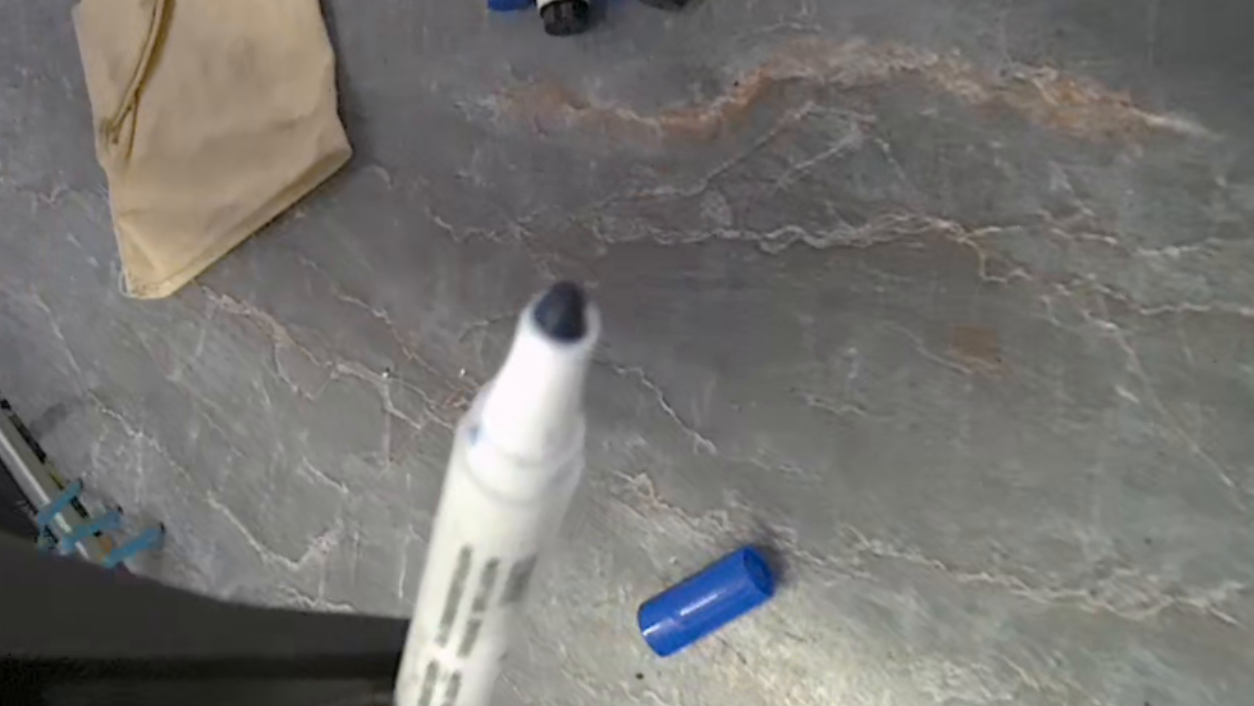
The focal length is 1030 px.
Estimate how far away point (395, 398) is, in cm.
33.2
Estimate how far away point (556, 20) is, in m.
0.278
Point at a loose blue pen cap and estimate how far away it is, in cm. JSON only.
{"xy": [707, 601], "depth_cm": 24.8}
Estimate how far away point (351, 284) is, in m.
0.345
